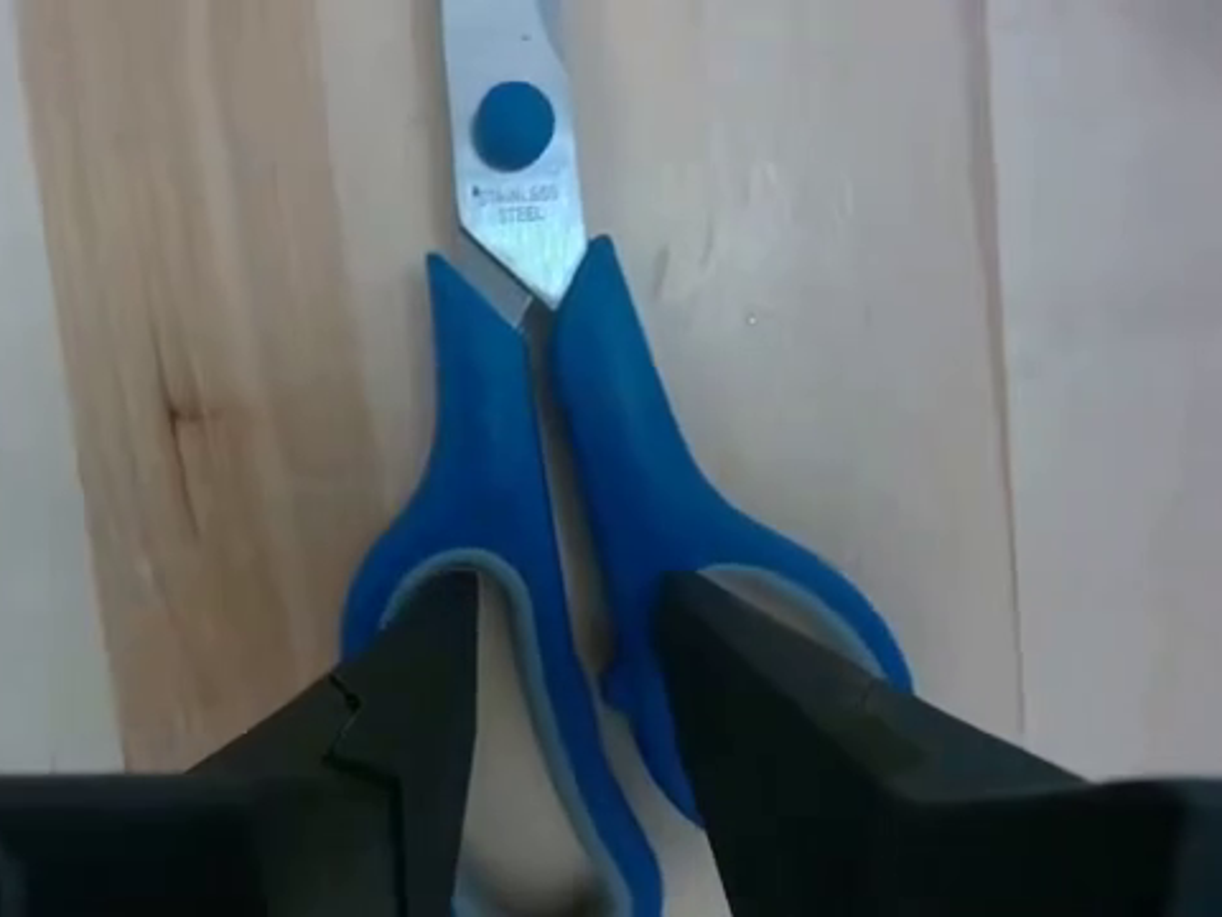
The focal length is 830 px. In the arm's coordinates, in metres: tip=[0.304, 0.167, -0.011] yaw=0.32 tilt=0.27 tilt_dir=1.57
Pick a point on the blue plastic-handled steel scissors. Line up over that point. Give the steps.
Blue plastic-handled steel scissors: pixel (617, 439)
Spot straight below the gripper: (573, 603)
Offset right in the image ≈ 0.004 m
Offset up in the image ≈ 0.022 m
Image right, in the arm's axes = (cos(yaw), sin(yaw)) = (cos(0.32), sin(0.32)) = (0.949, 0.315)
Image up, in the arm's axes = (-sin(yaw), cos(yaw)) = (-0.315, 0.949)
Move = offset right * image right + offset up * image up = 0.004 * (0.949, 0.315) + 0.022 * (-0.315, 0.949) = (-0.003, 0.022) m
Target = tip + move = (0.304, 0.167) + (-0.003, 0.022) = (0.301, 0.189) m
Length of the move = sqrt((-0.003)^2 + 0.022^2) = 0.022 m
Lined up before moving (within 0.02 m)? 0.022 >= 0.02, so no
